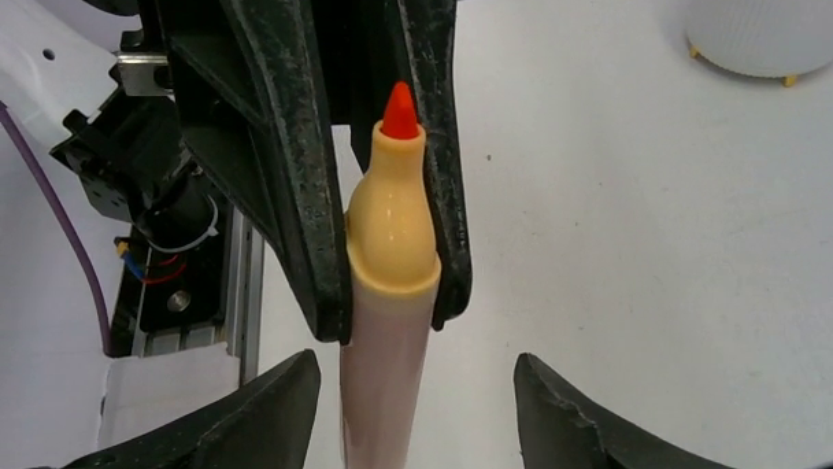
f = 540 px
(1) How far must the fingertips go to be at the orange marker at (391,232)? (in mm)
Solution: The fingertips are 76 mm from the orange marker at (391,232).
(2) Compute the distance from the fingertips to the small orange cap. (in mm)
Solution: Something like 88 mm.
